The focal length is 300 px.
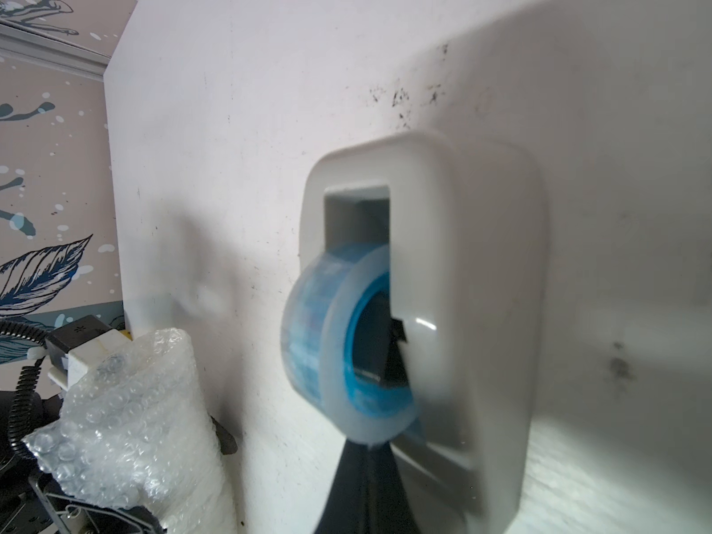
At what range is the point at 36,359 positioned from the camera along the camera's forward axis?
23.8 centimetres

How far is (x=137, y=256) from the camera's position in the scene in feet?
1.663

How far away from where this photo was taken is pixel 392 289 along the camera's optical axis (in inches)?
2.57

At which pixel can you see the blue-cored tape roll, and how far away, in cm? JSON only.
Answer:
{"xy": [312, 333], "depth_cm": 6.7}

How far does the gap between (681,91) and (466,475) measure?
0.098 metres

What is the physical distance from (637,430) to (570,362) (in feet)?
0.066

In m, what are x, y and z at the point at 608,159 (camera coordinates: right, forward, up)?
(0.065, 0.074, 0.026)

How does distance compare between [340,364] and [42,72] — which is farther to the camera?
[42,72]

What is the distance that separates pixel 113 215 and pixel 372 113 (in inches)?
30.33

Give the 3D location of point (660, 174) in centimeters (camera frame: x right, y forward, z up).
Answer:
(7.2, 6.7, 2.0)

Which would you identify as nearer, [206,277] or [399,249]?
[399,249]

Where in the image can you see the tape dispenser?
(487, 324)

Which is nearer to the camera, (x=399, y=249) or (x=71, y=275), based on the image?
(x=399, y=249)

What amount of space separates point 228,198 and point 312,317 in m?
0.200

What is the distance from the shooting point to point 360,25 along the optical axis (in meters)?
0.127

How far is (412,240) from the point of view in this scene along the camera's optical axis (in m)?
0.061

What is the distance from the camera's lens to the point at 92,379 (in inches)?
7.50

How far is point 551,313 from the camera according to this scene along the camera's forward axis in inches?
3.42

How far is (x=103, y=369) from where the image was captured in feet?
0.652
